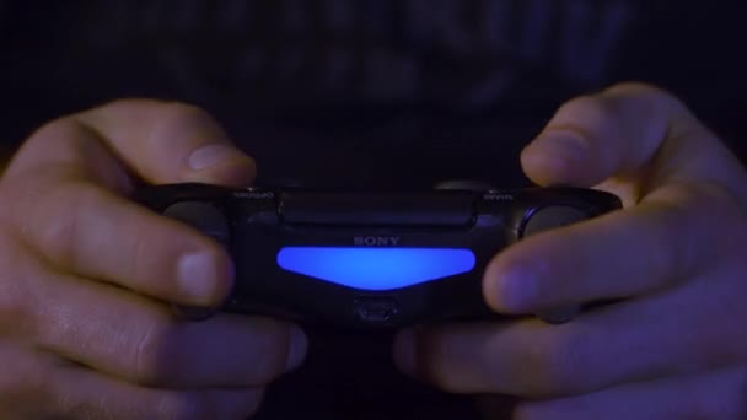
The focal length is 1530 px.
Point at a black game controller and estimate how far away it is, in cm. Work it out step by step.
Pixel: (370, 247)
Edge pixels: (141, 203), (621, 206)
Size in the image = sqrt((621 - 141)^2 + (206 - 203)^2) = 480 px
Actual size: about 15.2 cm
Distance from the camera = focal length * actual size / size in the image = 1530 * 15.2 / 480 = 48.5 cm
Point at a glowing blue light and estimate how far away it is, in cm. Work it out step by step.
Pixel: (376, 264)
Edge pixels: (278, 264), (472, 267)
Size in the image = sqrt((472 - 278)^2 + (267 - 264)^2) = 194 px
Actual size: about 6.2 cm
Distance from the camera = focal length * actual size / size in the image = 1530 * 6.2 / 194 = 48.9 cm
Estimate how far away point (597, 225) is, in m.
0.492
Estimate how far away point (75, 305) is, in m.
0.516
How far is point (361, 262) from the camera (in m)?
0.485
